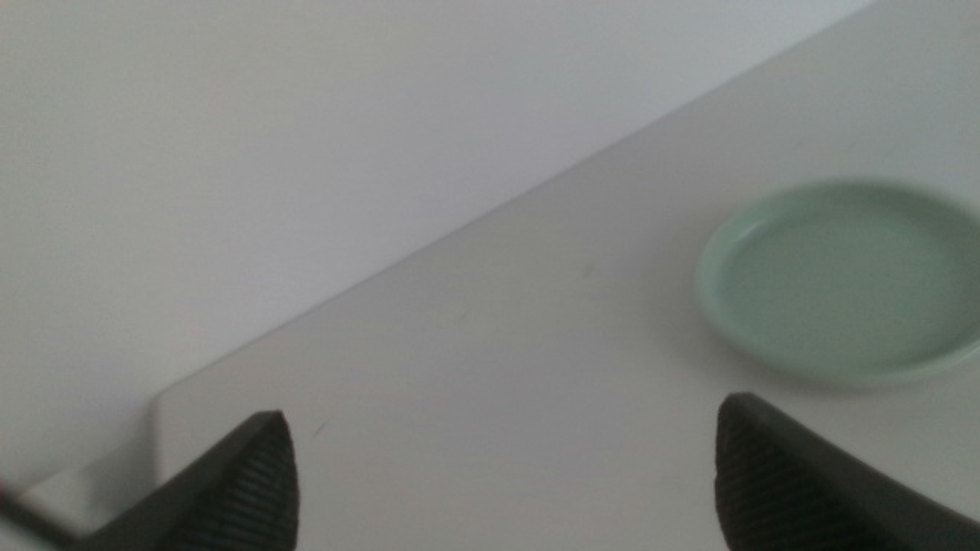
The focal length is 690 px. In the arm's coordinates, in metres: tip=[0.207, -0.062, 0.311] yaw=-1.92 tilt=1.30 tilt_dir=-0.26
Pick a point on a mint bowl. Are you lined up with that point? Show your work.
Mint bowl: at (842, 276)
Going straight down, the gripper lands: below the image
Gap right in the image ≈ 0.161 m
Gap up in the image ≈ 0.296 m
Image right, in the arm's axes = (cos(yaw), sin(yaw)) = (cos(-1.92), sin(-1.92)) = (-0.342, -0.940)
Image up, in the arm's axes = (-sin(yaw), cos(yaw)) = (0.940, -0.342)
Move = gap right × image right + gap up × image up = 0.161 × (-0.342, -0.940) + 0.296 × (0.940, -0.342) = (0.223, -0.253) m
Goal = tip + move = (0.207, -0.062) + (0.223, -0.253) = (0.430, -0.315) m
Distance to move = √(0.223² + (-0.253)²) = 0.337 m
Lined up (within 0.02 m)? 0.337 ≥ 0.02, so no
